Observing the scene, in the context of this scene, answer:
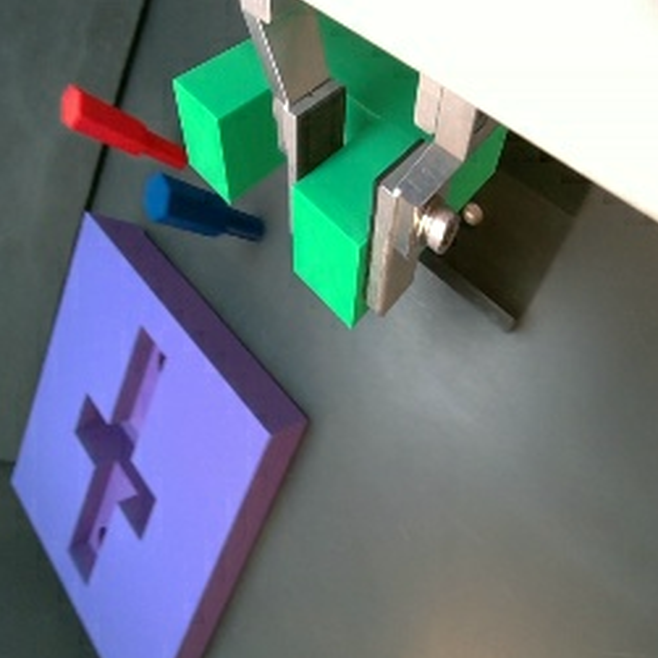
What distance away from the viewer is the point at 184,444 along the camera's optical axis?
0.297m

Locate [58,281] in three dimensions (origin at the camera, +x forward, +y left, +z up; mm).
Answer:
(438, 294, 39)

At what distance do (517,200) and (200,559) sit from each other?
27.6 centimetres

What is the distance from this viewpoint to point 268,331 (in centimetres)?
32.8

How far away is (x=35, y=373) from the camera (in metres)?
0.461

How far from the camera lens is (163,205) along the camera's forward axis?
0.241 meters

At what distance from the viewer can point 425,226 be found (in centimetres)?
11.6

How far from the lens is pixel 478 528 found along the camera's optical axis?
25.7cm

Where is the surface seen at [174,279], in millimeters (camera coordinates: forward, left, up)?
(349, 132, 32)

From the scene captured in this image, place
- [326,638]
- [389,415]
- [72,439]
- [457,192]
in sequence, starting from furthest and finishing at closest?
[72,439] → [326,638] → [389,415] → [457,192]

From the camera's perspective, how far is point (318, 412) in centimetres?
30.8

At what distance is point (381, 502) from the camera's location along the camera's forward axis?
0.286 metres

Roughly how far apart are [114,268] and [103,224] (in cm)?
3.9

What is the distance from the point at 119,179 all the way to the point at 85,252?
0.088 metres

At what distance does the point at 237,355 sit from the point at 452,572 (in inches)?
7.47

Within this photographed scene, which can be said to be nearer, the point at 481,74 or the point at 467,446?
the point at 481,74

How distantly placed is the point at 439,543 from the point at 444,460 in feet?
0.138

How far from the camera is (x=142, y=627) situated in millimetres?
318

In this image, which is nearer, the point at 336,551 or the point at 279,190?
the point at 336,551

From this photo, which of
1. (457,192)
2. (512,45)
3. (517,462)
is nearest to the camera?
(512,45)

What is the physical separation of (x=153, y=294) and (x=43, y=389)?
0.164 metres

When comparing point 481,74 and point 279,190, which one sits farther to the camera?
point 279,190

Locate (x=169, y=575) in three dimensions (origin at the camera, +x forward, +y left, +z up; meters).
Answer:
(0.305, 0.121, -0.140)
